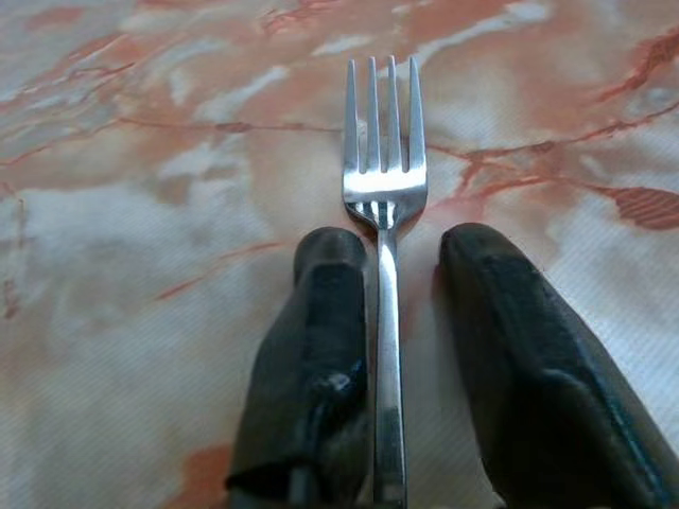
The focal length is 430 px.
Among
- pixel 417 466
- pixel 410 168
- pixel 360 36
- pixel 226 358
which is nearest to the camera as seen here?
pixel 417 466

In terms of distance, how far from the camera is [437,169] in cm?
12.5

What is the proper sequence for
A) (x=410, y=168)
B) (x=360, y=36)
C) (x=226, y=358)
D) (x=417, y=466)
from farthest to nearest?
1. (x=360, y=36)
2. (x=410, y=168)
3. (x=226, y=358)
4. (x=417, y=466)

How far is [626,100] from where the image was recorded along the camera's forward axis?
0.432 ft

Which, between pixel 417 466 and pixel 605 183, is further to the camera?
pixel 605 183

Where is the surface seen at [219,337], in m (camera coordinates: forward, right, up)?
(0.103, -0.029, -0.021)

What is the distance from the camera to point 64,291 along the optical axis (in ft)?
0.386

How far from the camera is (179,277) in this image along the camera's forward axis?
4.56 inches

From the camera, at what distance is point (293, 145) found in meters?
0.140

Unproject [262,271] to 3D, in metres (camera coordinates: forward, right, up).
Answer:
(0.115, -0.021, -0.006)

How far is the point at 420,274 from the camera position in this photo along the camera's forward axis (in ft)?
0.359

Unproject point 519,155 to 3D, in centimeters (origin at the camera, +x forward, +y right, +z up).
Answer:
(12.6, 5.2, 2.7)

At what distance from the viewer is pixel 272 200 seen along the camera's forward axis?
0.127 metres

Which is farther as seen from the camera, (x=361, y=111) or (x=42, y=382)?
(x=361, y=111)

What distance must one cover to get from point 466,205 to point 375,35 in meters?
0.092

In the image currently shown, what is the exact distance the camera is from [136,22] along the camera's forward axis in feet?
0.698

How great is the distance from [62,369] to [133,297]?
2.3cm

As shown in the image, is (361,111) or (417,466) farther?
(361,111)

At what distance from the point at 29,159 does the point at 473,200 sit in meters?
0.158

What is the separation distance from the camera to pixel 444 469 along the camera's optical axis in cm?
7.7

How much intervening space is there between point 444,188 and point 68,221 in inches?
4.54

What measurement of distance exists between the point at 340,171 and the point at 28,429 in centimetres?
10.1

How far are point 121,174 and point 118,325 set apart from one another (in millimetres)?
61
